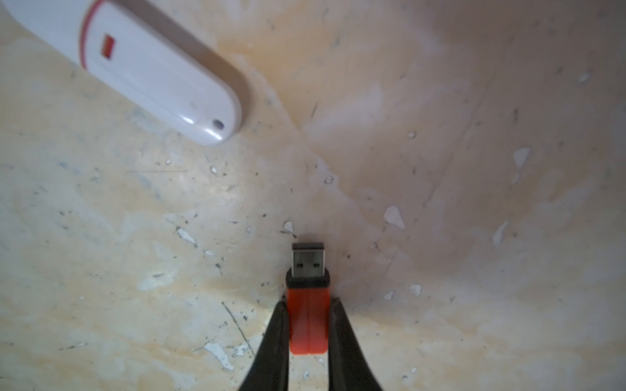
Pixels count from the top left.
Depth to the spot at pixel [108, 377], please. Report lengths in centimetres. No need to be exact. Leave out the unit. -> 12
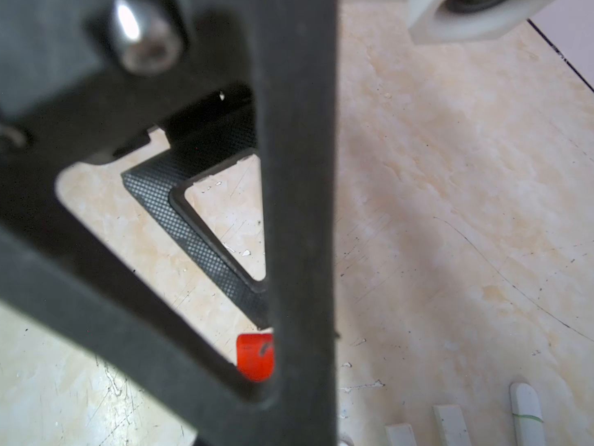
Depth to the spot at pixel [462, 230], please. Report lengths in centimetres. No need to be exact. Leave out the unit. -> 30
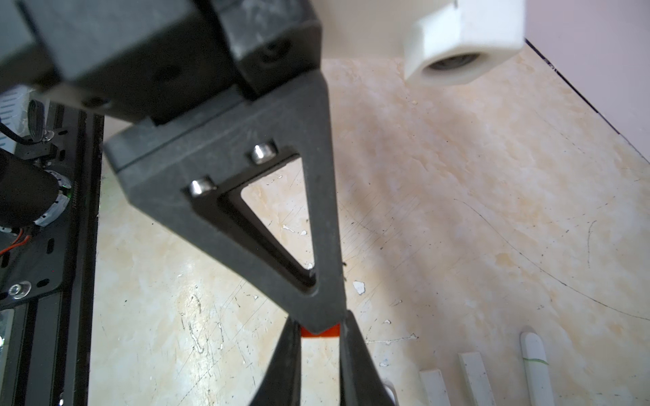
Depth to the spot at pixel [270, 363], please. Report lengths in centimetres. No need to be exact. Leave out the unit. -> 7
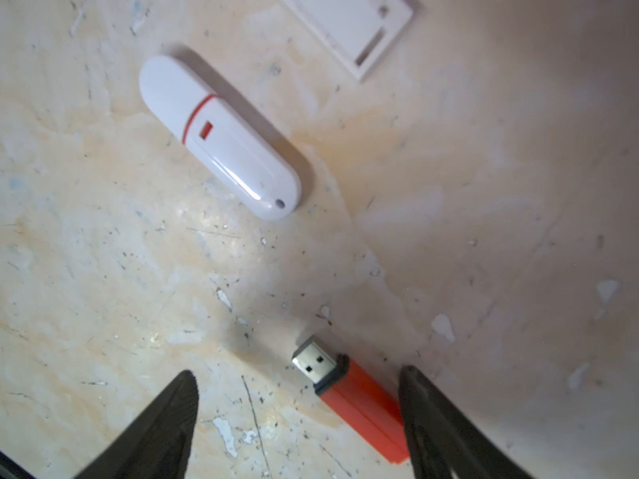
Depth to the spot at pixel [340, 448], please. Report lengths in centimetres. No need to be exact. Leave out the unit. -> 12
